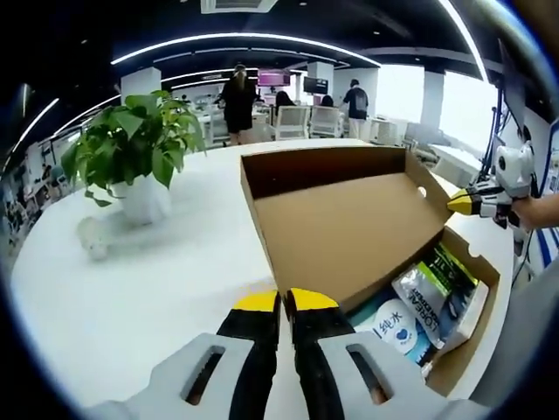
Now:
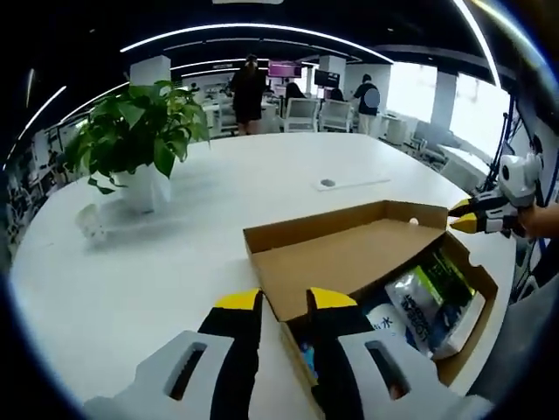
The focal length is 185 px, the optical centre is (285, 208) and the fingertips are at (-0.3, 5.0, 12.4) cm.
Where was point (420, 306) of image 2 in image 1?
[427, 299]
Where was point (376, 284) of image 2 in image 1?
[383, 282]
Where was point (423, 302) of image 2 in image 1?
[429, 294]
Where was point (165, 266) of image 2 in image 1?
[168, 277]
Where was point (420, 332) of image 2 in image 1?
[429, 324]
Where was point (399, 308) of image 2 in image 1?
[407, 302]
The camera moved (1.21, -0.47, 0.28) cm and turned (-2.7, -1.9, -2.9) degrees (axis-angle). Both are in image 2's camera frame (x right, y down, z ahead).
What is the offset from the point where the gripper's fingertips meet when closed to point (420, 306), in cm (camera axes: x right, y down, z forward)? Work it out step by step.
In image 1: (427, 299)
Lens distortion: too large to triangulate
Estimated depth ≈ 15.3 cm
Right of the camera ≈ 16.1 cm
Down from the camera ≈ 11.7 cm
From the fingertips = (right, down, depth) − fingertips = (16.1, 11.7, 15.3) − (-0.3, 5.0, 12.4) = (16.4, 6.7, 2.9) cm
Between the fingers? no
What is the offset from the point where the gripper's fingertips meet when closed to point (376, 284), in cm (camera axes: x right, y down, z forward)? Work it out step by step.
In image 1: (383, 282)
Lens distortion: too large to triangulate
Estimated depth ≈ 16.9 cm
Right of the camera ≈ 9.8 cm
Down from the camera ≈ 8.2 cm
From the fingertips = (right, down, depth) − fingertips = (9.8, 8.2, 16.9) − (-0.3, 5.0, 12.4) = (10.1, 3.2, 4.5) cm
Between the fingers? no
